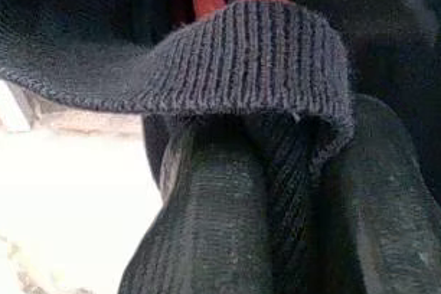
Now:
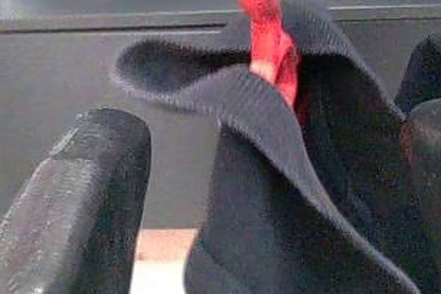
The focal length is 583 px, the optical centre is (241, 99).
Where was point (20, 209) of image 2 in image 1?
on the gripper
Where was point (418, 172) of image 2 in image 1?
on the gripper
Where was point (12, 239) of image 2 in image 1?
on the gripper
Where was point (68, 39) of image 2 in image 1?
out of view
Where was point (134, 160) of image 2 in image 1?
on the gripper
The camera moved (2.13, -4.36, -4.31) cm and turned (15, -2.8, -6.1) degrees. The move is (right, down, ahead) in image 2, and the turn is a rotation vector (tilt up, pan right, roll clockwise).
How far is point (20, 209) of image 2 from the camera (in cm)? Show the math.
Same point in image 1: it moves with the camera, so can't triangulate
Depth by eye ~ 6.7 cm
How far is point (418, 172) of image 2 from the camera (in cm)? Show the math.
Same point in image 1: it moves with the camera, so can't triangulate
Depth by eye ~ 9.7 cm
